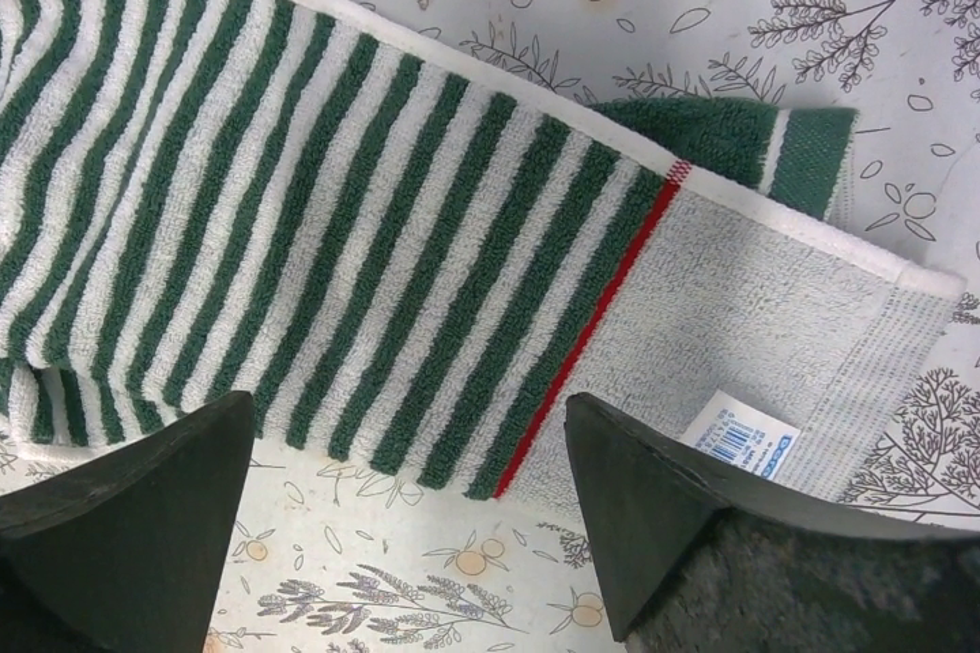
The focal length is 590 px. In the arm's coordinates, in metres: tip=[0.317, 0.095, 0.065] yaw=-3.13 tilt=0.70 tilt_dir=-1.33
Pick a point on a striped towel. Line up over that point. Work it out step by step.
Striped towel: pixel (183, 200)
Going straight down, the gripper lands at: (436, 357)
Error right in the picture ≈ -0.086 m
Error up in the picture ≈ 0.052 m
Picture right, in the arm's axes = (cos(yaw), sin(yaw)) = (cos(-3.13), sin(-3.13)) = (-1.000, -0.012)
Picture up, in the arm's axes = (-sin(yaw), cos(yaw)) = (0.012, -1.000)
Move = error right × picture right + error up × picture up = -0.086 × (-1.000, -0.012) + 0.052 × (0.012, -1.000) = (0.087, -0.051) m
Goal = tip + move = (0.317, 0.095) + (0.087, -0.051) = (0.404, 0.044) m
Distance to move = √(0.087² + (-0.051)²) = 0.101 m
Lined up before moving (within 0.02 m)? 0.101 ≥ 0.02, so no
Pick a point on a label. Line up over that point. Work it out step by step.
Label: pixel (735, 434)
Going straight down, the gripper lands at: (436, 357)
Error right in the picture ≈ 0.089 m
Error up in the picture ≈ -0.015 m
Picture right, in the arm's axes = (cos(yaw), sin(yaw)) = (cos(-3.13), sin(-3.13)) = (-1.000, -0.012)
Picture up, in the arm's axes = (-sin(yaw), cos(yaw)) = (0.012, -1.000)
Move = error right × picture right + error up × picture up = 0.089 × (-1.000, -0.012) + (-0.015) × (0.012, -1.000) = (-0.089, 0.014) m
Goal = tip + move = (0.317, 0.095) + (-0.089, 0.014) = (0.228, 0.109) m
Distance to move = √((-0.089)² + 0.014²) = 0.090 m
Lined up before moving (within 0.02 m)? 0.090 ≥ 0.02, so no
